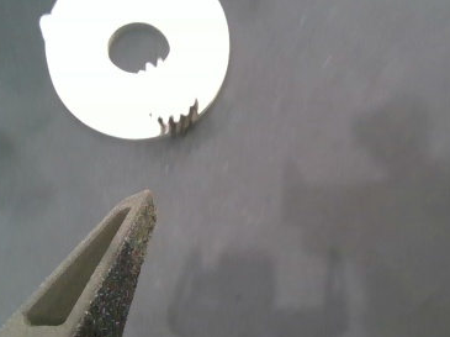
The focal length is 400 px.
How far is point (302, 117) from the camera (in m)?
0.318
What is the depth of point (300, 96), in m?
0.319
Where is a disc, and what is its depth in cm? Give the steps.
Location: (137, 48)
Edges: (48, 69), (227, 69)
Apparent size = 227 - 48 = 179 px
Actual size: about 13.7 cm
Depth = focal length * actual size / apparent size = 400 * 13.7 / 179 = 30.6 cm
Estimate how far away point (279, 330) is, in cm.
30.4
